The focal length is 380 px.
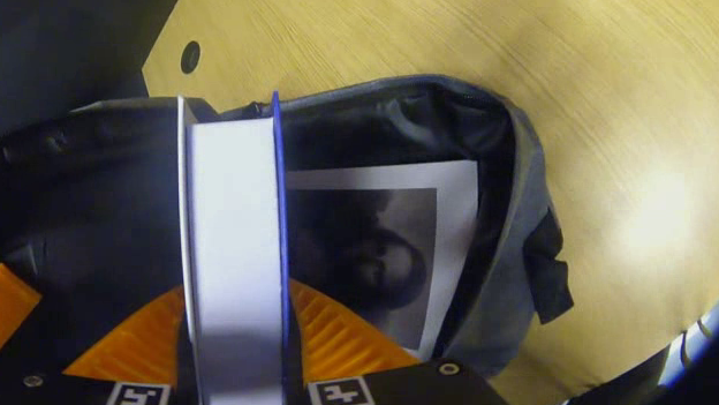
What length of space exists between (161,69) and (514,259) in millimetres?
553

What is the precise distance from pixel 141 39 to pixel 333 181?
471mm

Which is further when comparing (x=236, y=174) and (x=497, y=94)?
(x=497, y=94)

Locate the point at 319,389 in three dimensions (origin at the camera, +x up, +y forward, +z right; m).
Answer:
(-0.052, 0.080, -0.005)

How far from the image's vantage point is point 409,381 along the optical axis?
3.31 inches

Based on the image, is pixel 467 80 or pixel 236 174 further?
pixel 467 80

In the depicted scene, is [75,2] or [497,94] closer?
[497,94]

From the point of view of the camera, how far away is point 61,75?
15.66 inches

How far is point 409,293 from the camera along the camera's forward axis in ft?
0.823

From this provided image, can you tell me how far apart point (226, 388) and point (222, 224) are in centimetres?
7.4

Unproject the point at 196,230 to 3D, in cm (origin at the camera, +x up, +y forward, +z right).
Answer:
(-1.2, 12.1, -5.6)

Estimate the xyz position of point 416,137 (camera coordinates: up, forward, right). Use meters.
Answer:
(0.045, 0.234, 0.038)

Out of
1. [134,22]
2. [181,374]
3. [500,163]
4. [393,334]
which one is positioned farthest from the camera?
[134,22]

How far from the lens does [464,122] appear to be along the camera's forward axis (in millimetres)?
214

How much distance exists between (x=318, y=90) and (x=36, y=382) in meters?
0.315

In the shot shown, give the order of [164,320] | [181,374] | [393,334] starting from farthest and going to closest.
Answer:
[393,334]
[164,320]
[181,374]

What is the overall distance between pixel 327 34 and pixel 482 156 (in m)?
0.196

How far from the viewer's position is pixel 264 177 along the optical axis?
0.418ft

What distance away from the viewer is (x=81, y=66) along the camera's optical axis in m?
0.414

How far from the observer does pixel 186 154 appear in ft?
0.395

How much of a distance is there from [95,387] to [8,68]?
56.7 centimetres

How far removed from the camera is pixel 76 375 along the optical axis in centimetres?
6.3

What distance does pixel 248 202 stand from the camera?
0.126 meters
